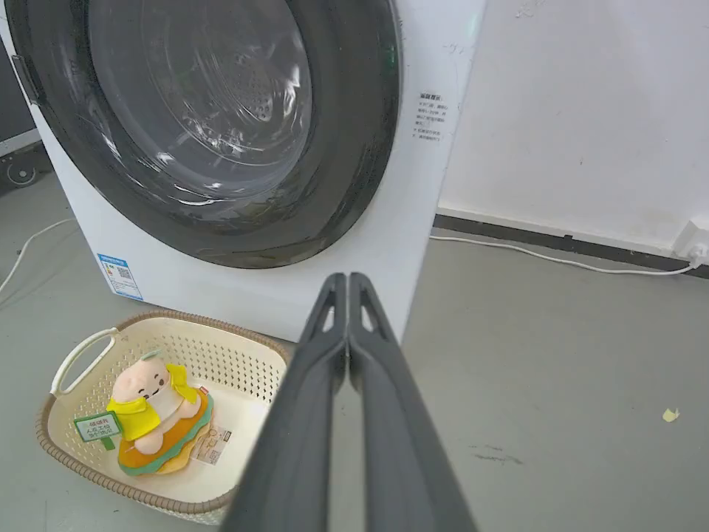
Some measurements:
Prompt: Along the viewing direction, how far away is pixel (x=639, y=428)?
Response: Maybe 63.2 centimetres.

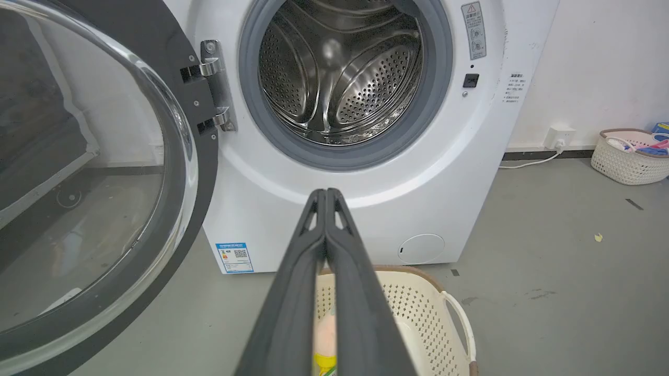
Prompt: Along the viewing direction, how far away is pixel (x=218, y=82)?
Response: Maybe 39.1 centimetres.

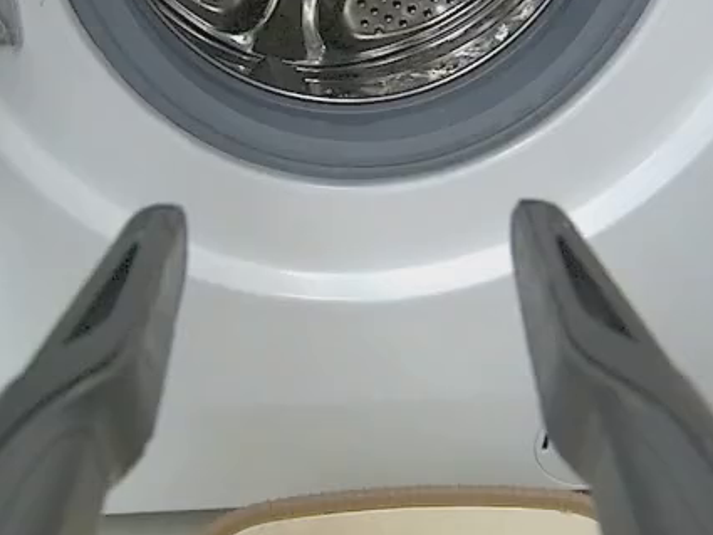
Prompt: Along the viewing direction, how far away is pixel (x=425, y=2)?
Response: Maybe 77.3 centimetres.

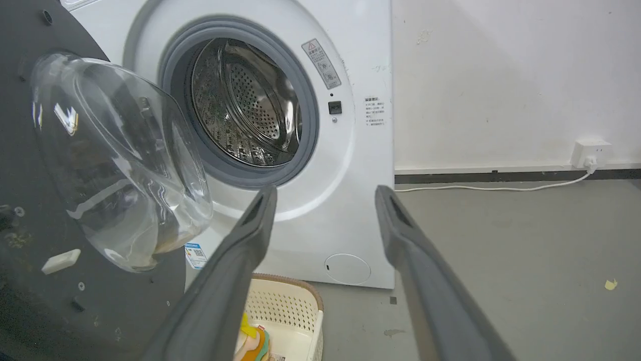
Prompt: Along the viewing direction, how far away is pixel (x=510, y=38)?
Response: Maybe 70.7 centimetres.

